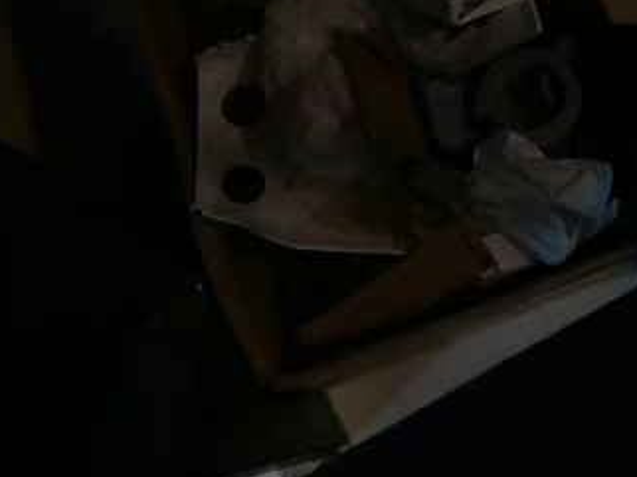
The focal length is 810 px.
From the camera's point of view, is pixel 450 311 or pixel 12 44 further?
pixel 12 44

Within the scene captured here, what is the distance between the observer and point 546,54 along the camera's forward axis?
472 mm

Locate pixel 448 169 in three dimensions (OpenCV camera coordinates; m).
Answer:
(0.076, -0.040, 0.468)

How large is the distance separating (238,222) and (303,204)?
0.155 ft

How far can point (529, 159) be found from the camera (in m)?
0.454

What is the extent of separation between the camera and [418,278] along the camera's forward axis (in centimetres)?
48.4

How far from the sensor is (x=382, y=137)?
1.533 feet

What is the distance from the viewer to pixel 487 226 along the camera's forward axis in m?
0.483

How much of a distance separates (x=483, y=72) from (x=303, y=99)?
0.112m

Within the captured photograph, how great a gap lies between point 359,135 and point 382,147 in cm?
1.6

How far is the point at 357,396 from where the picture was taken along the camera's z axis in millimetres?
642

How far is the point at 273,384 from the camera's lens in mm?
484

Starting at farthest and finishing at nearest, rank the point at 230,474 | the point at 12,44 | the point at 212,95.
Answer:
the point at 12,44, the point at 212,95, the point at 230,474

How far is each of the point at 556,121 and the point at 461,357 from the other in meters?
0.232

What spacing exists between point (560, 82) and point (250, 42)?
0.667 ft

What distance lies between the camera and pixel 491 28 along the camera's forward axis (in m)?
0.497

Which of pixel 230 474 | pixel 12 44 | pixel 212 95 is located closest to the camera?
pixel 230 474

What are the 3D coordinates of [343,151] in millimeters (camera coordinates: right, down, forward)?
(14, -51, 478)

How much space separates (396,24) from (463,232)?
14.7cm

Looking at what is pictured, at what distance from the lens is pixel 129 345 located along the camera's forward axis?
0.088 metres

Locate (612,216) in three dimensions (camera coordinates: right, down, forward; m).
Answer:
(0.176, -0.013, 0.470)

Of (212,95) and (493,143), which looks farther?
(212,95)
